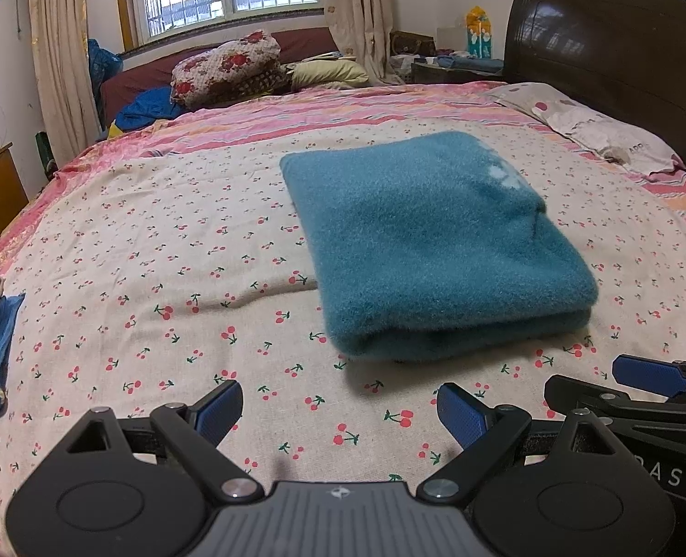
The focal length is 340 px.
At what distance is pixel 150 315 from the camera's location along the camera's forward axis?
0.268 m

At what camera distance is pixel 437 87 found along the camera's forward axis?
1199 millimetres

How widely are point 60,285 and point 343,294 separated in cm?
36.8

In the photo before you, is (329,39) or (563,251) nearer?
(563,251)

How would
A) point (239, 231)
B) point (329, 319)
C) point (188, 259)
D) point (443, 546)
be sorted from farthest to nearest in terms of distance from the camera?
point (239, 231)
point (188, 259)
point (329, 319)
point (443, 546)

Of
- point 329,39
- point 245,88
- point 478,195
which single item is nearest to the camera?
point 478,195

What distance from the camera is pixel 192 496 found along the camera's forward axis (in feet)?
0.168

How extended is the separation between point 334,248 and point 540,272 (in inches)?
5.65

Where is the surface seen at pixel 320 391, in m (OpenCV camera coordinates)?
(-0.014, 0.073, 0.215)

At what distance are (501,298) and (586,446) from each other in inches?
5.27

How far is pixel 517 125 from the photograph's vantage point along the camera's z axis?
0.762 metres

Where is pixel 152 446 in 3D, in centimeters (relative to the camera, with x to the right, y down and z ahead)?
(-5.3, 4.5, 7.6)

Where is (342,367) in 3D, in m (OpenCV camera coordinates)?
(0.000, 0.061, 0.228)

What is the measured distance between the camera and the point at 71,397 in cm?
20.7

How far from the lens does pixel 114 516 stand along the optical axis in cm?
4.0

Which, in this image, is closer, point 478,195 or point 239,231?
point 478,195

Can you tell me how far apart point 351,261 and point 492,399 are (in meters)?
0.127

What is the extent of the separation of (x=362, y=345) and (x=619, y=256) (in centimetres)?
34.0

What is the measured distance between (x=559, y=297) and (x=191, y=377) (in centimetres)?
26.7

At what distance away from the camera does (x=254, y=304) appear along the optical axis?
0.283 meters

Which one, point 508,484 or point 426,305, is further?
point 426,305

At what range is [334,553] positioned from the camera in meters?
0.041

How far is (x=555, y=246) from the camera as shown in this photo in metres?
0.229
